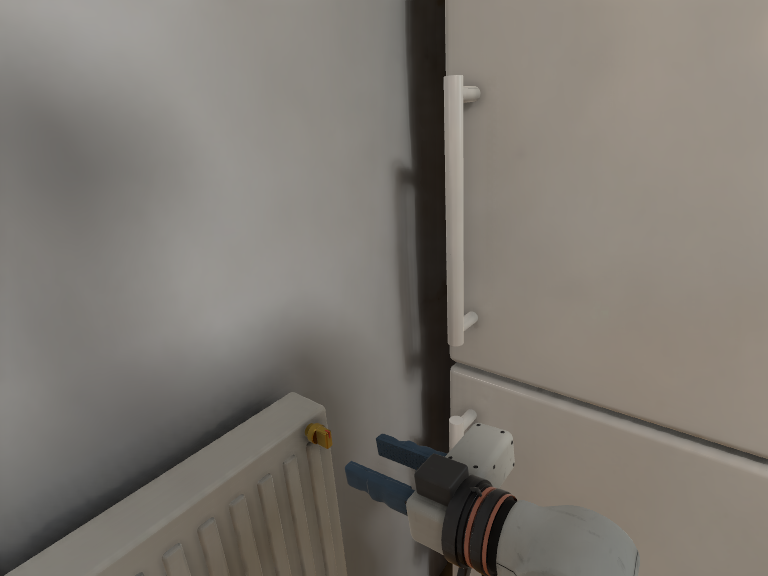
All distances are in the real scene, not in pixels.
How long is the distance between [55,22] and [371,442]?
2.216 feet

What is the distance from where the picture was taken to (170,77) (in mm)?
419

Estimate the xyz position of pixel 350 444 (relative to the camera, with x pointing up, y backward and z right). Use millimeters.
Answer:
(-250, -738, -54)

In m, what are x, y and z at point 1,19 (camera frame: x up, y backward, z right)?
(0.188, -0.323, -0.268)

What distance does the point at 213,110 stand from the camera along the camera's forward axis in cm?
45.7

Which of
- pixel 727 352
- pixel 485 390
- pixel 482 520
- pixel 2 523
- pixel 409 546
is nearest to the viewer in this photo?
pixel 482 520

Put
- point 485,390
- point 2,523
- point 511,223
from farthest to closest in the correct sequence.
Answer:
point 485,390 > point 511,223 > point 2,523

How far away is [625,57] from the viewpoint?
1.498ft

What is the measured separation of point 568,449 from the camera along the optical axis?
2.119 feet

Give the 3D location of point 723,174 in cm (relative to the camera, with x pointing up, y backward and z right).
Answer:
(10.8, -43.9, 32.3)

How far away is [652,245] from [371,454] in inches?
21.30

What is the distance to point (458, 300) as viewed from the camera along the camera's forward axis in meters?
0.609

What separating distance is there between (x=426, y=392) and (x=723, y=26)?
0.697m

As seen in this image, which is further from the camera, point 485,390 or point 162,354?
point 485,390

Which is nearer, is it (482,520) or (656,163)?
(482,520)

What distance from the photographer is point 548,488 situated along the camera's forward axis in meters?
0.690

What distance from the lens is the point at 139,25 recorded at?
0.392 metres

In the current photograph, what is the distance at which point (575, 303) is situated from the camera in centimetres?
57.0

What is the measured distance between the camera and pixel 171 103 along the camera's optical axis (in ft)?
1.391

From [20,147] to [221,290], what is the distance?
8.36 inches

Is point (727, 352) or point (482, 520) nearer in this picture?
point (482, 520)

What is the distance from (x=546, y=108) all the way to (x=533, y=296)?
0.229 m

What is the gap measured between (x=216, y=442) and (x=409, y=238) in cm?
43.0
